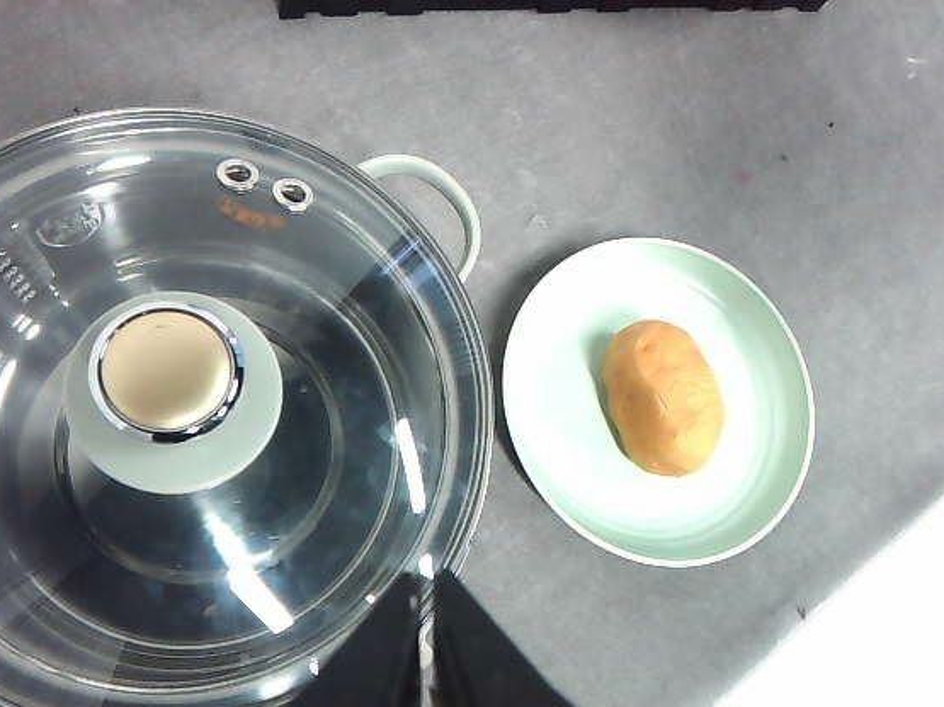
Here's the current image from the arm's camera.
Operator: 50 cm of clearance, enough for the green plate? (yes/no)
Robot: Yes
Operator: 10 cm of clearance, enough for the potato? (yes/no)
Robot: Yes
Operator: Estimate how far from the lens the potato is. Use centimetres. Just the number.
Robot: 44.1
